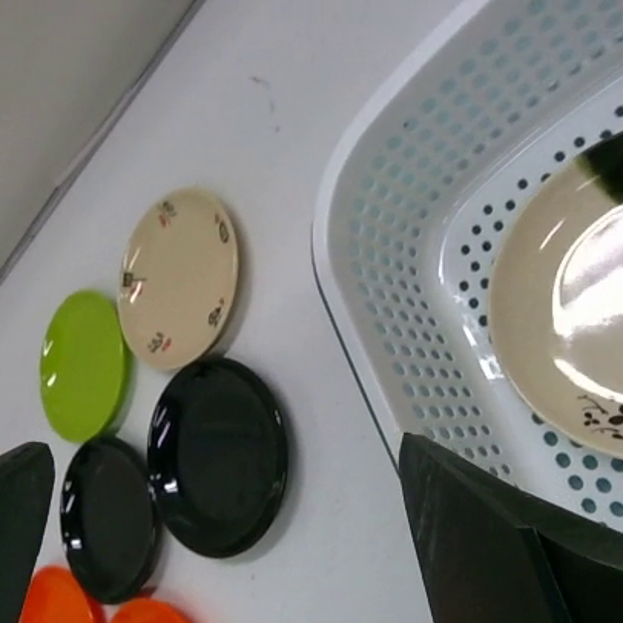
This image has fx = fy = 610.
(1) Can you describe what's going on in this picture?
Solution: Several plates in beige, green, black and orange are laid out on a white surface. To the right is a white basket with holes, and a beige dish with a dark floral design is inside it. Dark gripper fingers show at the lower edges of the view.
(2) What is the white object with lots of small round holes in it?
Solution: It is a plastic basket.
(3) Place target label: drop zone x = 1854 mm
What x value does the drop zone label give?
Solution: 1854 mm
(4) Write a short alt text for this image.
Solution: Colorful plates on a white surface beside a white perforated basket holding a beige dish.
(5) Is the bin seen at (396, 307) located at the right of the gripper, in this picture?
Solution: yep
